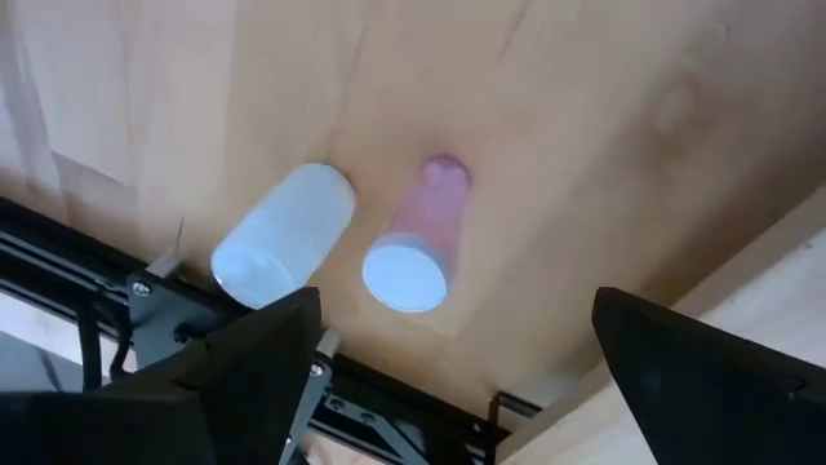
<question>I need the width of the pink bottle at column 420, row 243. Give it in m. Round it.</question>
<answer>0.02 metres</answer>
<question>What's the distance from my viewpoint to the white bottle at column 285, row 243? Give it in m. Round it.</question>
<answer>0.15 metres</answer>
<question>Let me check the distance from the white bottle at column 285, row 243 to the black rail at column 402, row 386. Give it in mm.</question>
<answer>158 millimetres</answer>
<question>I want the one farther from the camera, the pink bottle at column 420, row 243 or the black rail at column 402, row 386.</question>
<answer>The black rail</answer>
